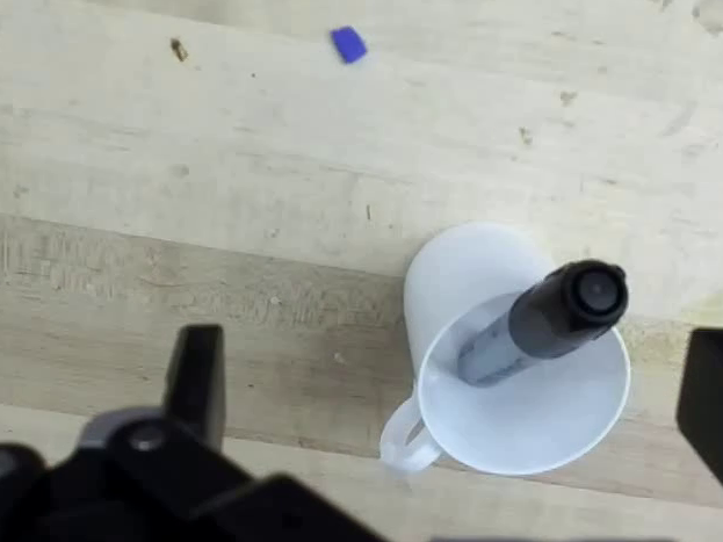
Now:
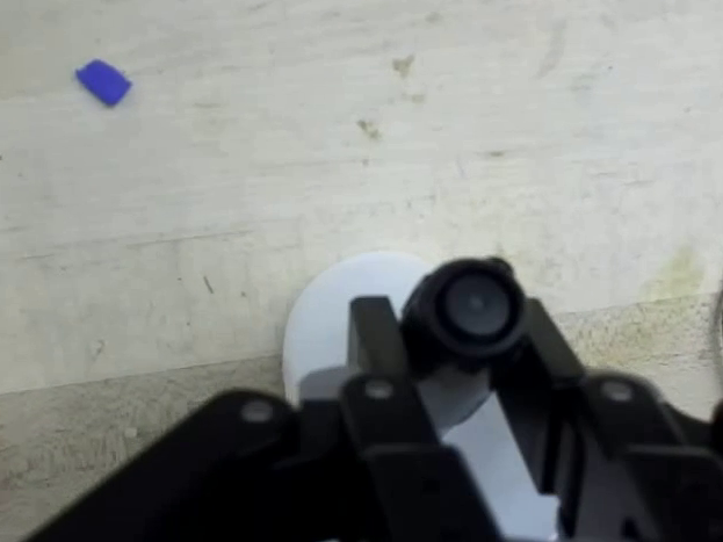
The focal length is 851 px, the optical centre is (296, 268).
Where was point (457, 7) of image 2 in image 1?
[623, 67]
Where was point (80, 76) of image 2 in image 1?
[333, 34]
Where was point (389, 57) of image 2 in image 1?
[560, 88]
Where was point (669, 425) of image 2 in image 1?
on the gripper
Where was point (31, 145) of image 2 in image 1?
[279, 73]
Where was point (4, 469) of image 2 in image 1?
[175, 298]
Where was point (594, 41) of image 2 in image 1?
[713, 122]
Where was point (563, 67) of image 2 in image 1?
[683, 134]
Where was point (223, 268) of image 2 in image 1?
[383, 204]
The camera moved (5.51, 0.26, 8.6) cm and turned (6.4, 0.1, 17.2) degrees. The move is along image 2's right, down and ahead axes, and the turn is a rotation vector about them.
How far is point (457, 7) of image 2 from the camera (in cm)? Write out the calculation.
Same point in image 1: (623, 67)
Lens distortion: small
Corrected for the turn = (623, 67) rotated by (-6.4, -0.1, -17.2) degrees = (555, 79)
Parallax in x = 555 - 457 = 98 px
Pixels from centre = 555 - 296 = 259 px
Depth = (focal length * move right - pixels from centre * move ahead) / parallax = (851 * 5.51 - 259 * 8.6) / 98 = (4689.01 - 2227.4) / 98 = 2461.61 / 98 = 25.1 cm
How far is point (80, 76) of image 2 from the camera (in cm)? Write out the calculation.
Same point in image 1: (333, 34)
Lens distortion: small
Corrected for the turn = (333, 34) rotated by (-6.4, -0.1, -17.2) degrees = (275, 132)
Parallax in x = 275 - 80 = 195 px
Pixels from centre = 275 - 296 = -21 px
Depth = (focal length * move right - pixels from centre * move ahead) / parallax = (851 * 5.51 - (-21) * 8.6) / 195 = (4689.01 - (-180.6)) / 195 = 4869.61 / 195 = 25.0 cm
